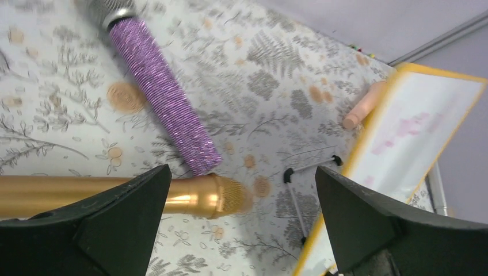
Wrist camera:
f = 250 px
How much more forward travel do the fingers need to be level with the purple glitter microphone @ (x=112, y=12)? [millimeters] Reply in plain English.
The along-axis distance from the fingertips to the purple glitter microphone @ (x=112, y=12) works out to 184 millimeters.
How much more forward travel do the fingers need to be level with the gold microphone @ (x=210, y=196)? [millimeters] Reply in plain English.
The along-axis distance from the fingertips to the gold microphone @ (x=210, y=196) works out to 36 millimeters.
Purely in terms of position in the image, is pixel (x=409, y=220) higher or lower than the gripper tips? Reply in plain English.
Pixel (x=409, y=220) is lower in the image.
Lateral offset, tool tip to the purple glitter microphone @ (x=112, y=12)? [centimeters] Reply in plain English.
The side offset from the fingertips to the purple glitter microphone @ (x=112, y=12) works out to 13.6 centimeters to the left.
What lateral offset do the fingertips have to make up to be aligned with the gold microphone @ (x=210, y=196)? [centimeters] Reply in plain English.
With respect to the gripper tips, the lateral displacement of the gold microphone @ (x=210, y=196) is 3.3 centimeters to the left.
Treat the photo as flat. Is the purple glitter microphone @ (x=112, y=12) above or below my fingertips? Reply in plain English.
In the photo, the purple glitter microphone @ (x=112, y=12) is above the fingertips.
